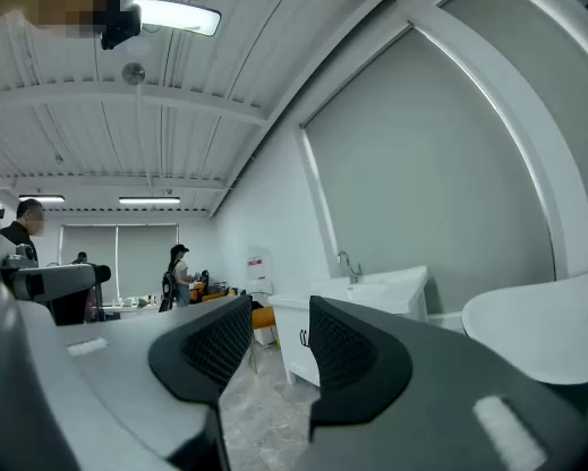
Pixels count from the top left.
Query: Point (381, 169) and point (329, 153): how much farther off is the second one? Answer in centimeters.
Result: 37.3 cm
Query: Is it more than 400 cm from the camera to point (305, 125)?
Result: nope
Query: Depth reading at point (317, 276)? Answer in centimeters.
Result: 159.1 cm
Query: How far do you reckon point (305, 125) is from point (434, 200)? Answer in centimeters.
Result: 158.1 cm
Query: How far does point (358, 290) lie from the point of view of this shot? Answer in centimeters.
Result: 113.7 cm
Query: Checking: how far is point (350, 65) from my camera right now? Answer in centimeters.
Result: 107.4 cm
